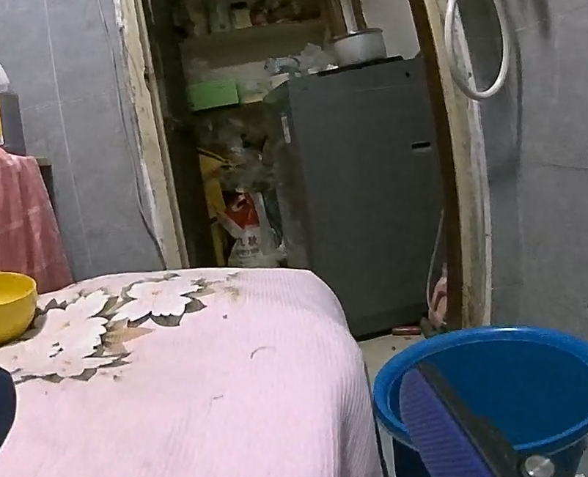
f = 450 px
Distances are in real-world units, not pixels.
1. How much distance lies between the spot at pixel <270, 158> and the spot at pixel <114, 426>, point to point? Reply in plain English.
The straight-line distance between the spot at pixel <270, 158> and the spot at pixel <114, 426> is 155.6 centimeters.
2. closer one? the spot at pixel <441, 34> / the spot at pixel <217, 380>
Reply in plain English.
Comparing how far the spot at pixel <441, 34> and the spot at pixel <217, 380> are from the camera, the nearer is the spot at pixel <217, 380>.
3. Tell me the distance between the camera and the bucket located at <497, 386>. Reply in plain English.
The bucket located at <497, 386> has a depth from the camera of 53.7 centimeters.
